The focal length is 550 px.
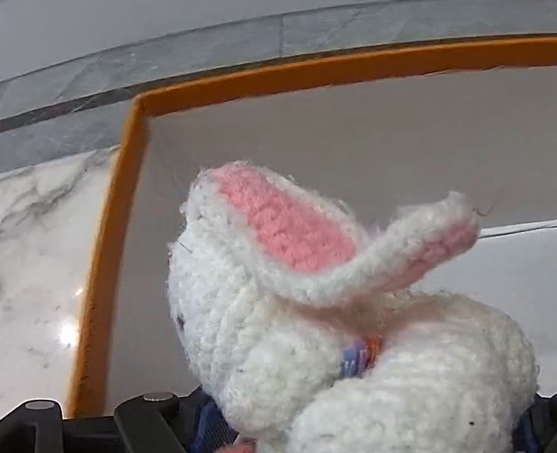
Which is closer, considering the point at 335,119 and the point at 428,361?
the point at 428,361

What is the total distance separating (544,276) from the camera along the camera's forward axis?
0.234 meters

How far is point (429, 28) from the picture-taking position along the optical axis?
1.130 meters

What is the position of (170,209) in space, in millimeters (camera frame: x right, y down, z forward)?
(-46, -7, 230)

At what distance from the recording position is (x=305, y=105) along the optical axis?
0.214 metres

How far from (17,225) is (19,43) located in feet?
3.917

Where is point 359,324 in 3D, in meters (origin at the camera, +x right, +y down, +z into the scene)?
(0.016, 0.019, 0.106)

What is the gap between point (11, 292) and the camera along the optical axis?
0.990 ft

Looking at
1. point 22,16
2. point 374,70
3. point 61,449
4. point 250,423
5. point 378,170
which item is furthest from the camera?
point 22,16

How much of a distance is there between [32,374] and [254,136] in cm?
17.1

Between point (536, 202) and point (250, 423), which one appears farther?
point (536, 202)

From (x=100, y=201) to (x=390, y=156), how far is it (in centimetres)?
19.1

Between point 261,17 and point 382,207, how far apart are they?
1.144 m

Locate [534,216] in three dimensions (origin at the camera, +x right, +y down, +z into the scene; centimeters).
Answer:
(12.9, -0.6, 25.5)

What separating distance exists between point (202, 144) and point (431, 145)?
9.8 centimetres

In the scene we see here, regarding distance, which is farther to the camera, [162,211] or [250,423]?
[162,211]

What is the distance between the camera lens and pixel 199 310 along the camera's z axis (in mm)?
116

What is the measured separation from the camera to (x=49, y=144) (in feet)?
3.737

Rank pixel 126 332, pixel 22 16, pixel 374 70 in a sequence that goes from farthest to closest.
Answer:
pixel 22 16 > pixel 374 70 > pixel 126 332

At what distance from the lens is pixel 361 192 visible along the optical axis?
24.7cm

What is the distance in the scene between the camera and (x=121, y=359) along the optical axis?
160mm

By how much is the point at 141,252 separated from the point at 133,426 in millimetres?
110

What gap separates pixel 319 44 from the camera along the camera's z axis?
1152 millimetres
